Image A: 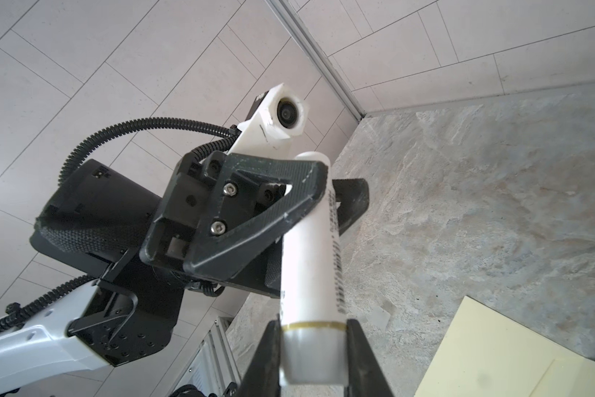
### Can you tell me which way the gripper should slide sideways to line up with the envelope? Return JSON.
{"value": "right"}

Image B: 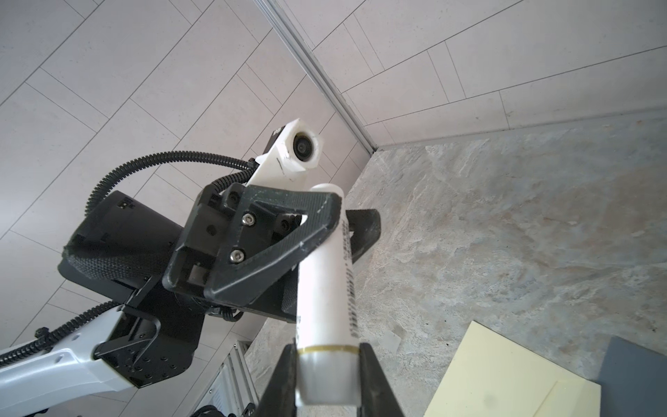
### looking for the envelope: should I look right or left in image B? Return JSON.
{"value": "right"}

